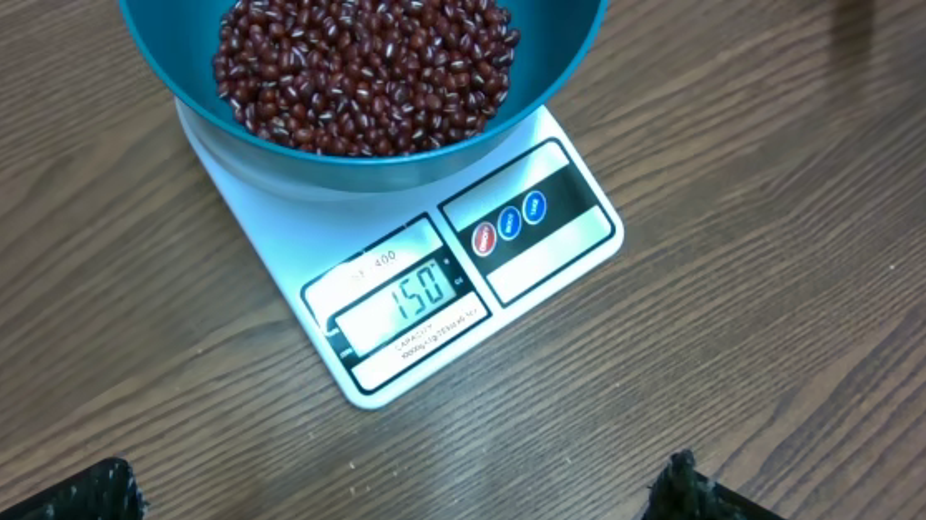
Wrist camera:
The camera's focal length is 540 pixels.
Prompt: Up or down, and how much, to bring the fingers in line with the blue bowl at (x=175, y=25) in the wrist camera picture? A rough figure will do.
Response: 8 cm up

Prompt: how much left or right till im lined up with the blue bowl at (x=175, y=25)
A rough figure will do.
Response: 9 cm to the left

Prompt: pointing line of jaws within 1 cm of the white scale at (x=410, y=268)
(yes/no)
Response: no

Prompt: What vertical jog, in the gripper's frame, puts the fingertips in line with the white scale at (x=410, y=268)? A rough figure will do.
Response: 2 cm down

